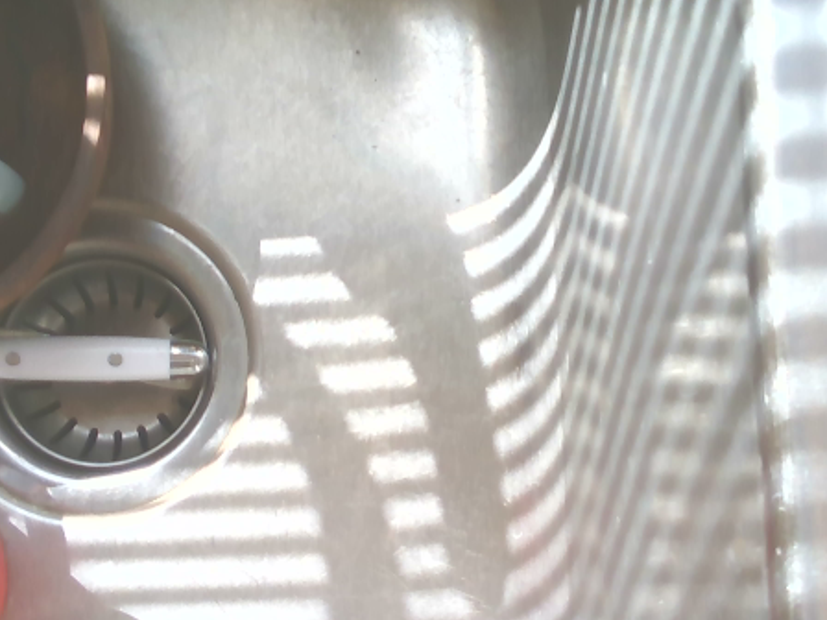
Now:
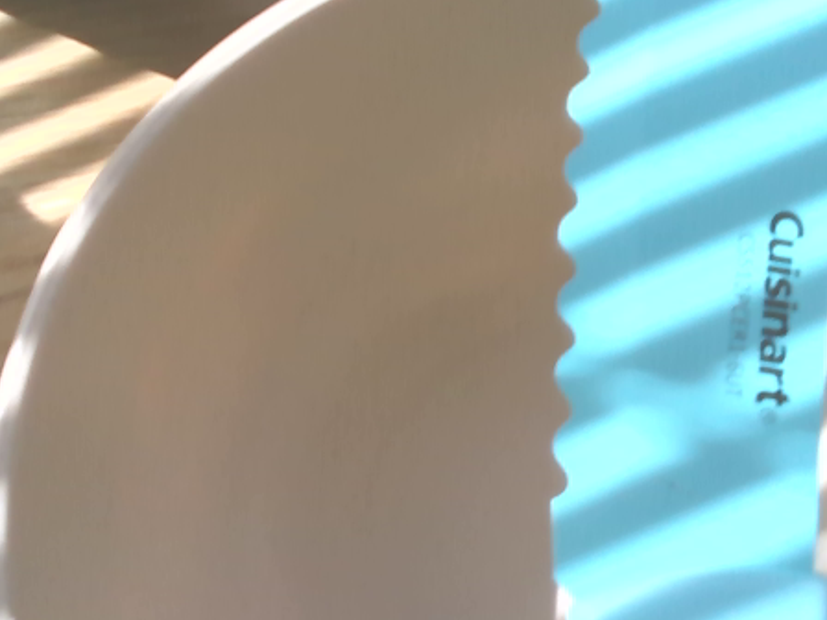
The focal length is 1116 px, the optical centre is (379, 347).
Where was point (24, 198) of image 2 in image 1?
out of view
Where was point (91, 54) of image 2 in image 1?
out of view
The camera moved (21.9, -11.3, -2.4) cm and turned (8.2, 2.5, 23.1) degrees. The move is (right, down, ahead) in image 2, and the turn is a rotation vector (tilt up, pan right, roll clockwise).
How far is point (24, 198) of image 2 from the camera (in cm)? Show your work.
In image 1: out of view, so can't triangulate
Estimated depth ≈ 26.5 cm
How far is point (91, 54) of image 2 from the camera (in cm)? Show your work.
In image 1: out of view, so can't triangulate
Estimated depth ≈ 27.3 cm
